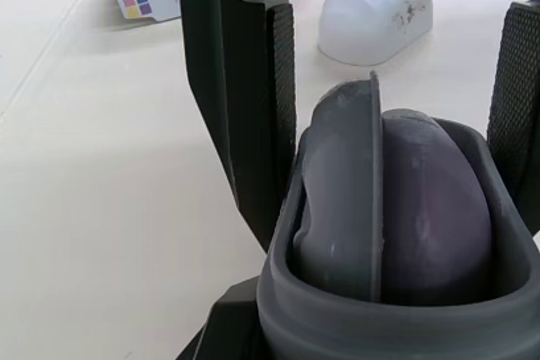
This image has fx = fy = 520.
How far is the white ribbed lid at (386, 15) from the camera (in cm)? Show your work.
Actual span ≈ 5.8 cm
Edge pixels: (321, 15), (432, 15)
Apparent span = 432 - 321 = 111 px
Depth = focal length * actual span / apparent span = 520 * 5.8 / 111 = 27.2 cm
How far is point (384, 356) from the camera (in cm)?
6.1
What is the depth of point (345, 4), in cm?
25.0
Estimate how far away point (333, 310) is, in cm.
6.2
